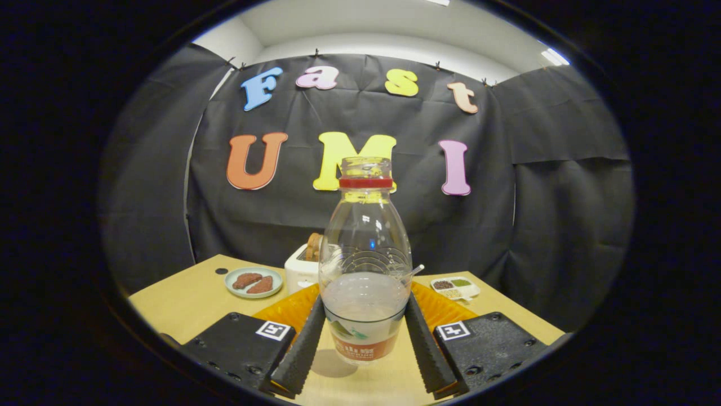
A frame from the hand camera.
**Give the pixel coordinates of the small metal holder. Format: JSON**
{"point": null}

**Locate the white toaster and estimate the distance from the camera (mm). Format: JSON**
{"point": [299, 269], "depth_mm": 355}

**Is the small pale green plate more remote from the camera than the point at (462, 253)? Format: JSON**
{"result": false}

**Find the little white tray and give the pixel. Format: JSON**
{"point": [455, 287]}

